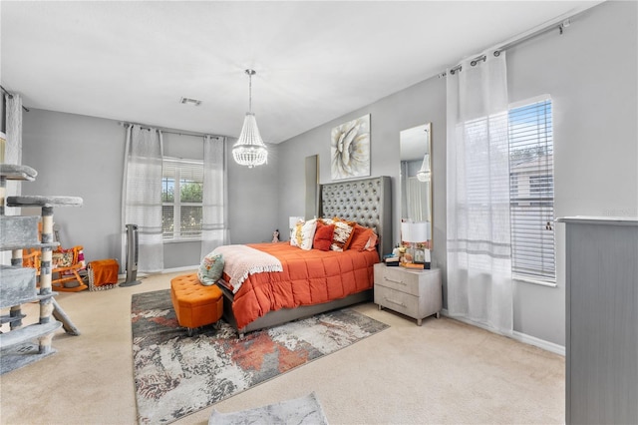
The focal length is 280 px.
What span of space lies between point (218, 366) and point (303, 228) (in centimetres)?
224

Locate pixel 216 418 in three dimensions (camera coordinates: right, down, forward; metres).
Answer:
(-0.57, 1.16, 1.57)

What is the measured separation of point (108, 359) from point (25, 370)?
0.51 meters

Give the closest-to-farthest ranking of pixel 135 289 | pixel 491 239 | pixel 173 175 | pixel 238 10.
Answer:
pixel 238 10, pixel 491 239, pixel 135 289, pixel 173 175

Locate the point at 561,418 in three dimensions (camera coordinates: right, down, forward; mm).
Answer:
(1363, 1156, 1569)

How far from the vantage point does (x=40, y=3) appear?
6.74 ft

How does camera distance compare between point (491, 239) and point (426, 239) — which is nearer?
point (491, 239)

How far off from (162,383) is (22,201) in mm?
1639

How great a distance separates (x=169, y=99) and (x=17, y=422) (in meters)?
3.59

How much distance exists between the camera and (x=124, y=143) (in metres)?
4.83

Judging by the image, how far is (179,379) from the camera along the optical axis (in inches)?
77.2

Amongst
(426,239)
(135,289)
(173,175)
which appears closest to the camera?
(426,239)

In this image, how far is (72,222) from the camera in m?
4.46

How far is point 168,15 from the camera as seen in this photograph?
7.18 ft

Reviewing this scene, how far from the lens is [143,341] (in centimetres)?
252

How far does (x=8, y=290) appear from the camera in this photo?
1.74 meters

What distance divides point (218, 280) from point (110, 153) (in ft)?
11.2

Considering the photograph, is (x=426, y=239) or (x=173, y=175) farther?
(x=173, y=175)

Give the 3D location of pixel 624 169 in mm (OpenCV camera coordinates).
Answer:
(2167, -308, 1982)

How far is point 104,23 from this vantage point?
228 cm

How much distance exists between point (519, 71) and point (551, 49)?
245mm

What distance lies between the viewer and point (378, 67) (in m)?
3.02
